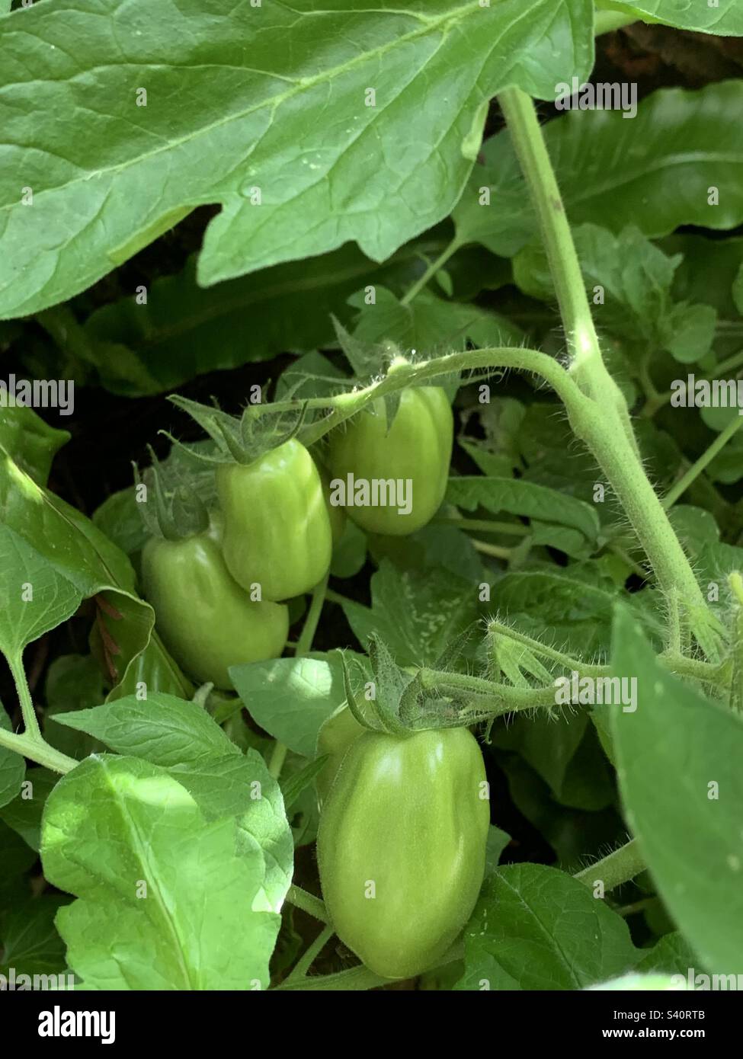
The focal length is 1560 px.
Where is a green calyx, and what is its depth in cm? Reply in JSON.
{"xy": [240, 431], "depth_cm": 45.2}
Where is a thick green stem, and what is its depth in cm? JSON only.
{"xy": [597, 380], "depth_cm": 45.7}
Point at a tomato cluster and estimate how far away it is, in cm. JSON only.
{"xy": [286, 532], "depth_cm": 46.2}
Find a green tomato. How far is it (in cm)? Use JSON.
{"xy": [404, 845], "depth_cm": 38.9}
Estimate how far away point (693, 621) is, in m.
0.40
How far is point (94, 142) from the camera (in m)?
0.39
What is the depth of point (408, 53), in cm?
40.2
